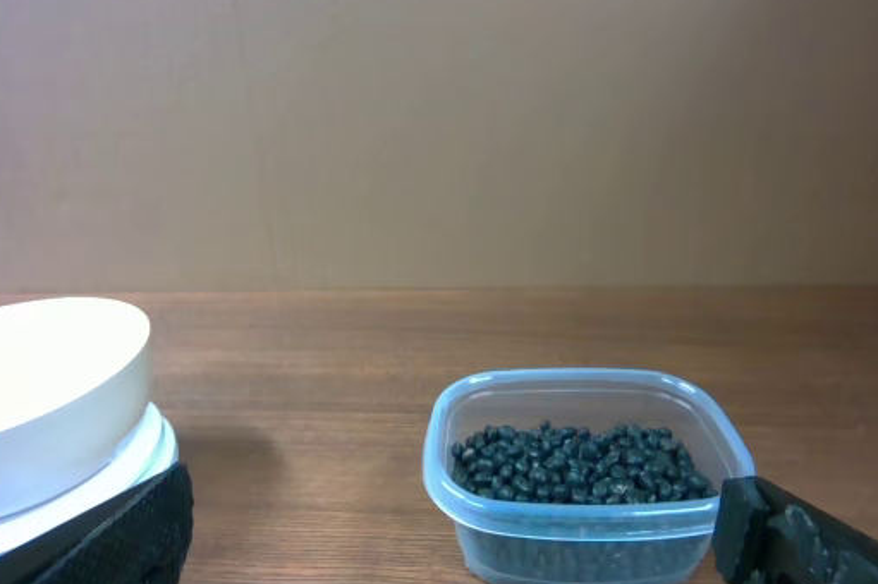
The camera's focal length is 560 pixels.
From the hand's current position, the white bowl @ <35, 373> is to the left.
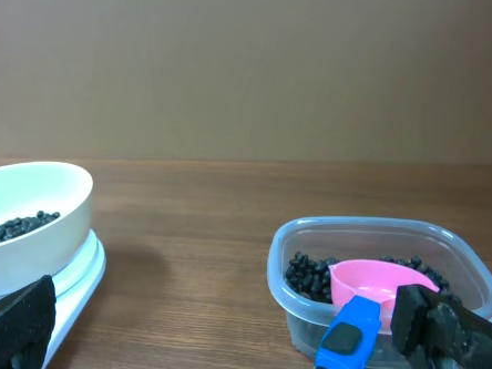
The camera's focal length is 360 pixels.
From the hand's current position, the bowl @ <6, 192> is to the left.
